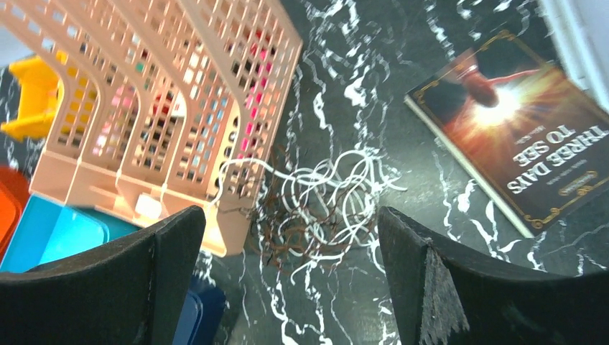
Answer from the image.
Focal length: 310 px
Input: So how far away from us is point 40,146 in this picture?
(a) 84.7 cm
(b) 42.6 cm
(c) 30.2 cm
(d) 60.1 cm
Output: (d)
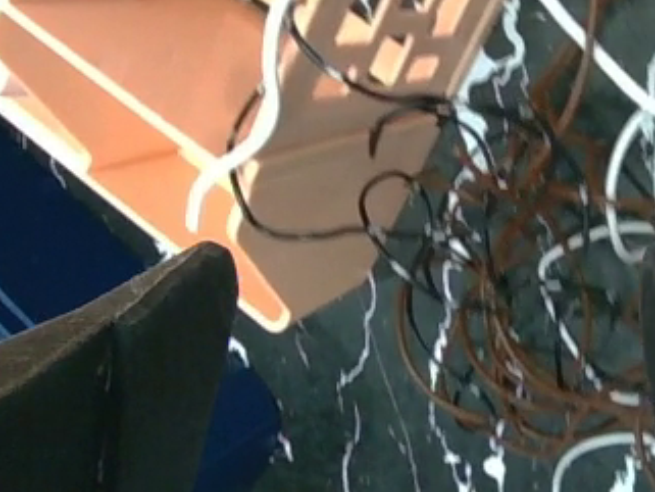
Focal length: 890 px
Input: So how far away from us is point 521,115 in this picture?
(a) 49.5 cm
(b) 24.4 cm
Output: (b)
